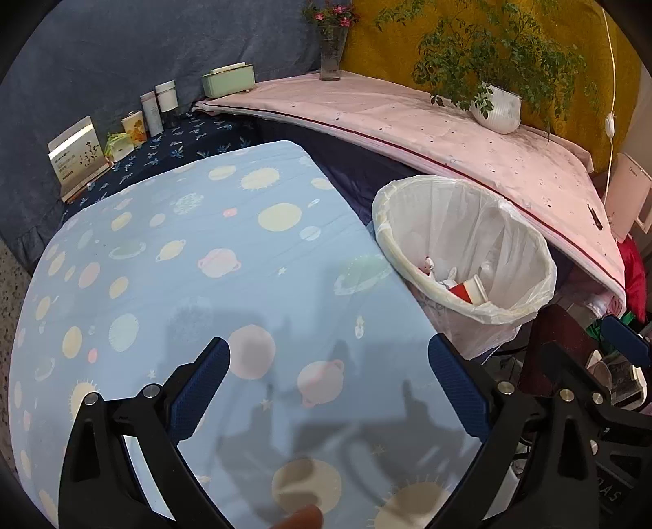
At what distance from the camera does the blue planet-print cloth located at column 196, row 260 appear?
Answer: 25.8 centimeters
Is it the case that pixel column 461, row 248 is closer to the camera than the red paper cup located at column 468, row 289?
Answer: no
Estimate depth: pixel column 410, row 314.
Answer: 21.5 centimeters
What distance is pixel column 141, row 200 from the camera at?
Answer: 35.1 centimeters
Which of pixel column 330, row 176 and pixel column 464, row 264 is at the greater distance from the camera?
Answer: pixel column 330, row 176
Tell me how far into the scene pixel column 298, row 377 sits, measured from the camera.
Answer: 18.0 centimeters
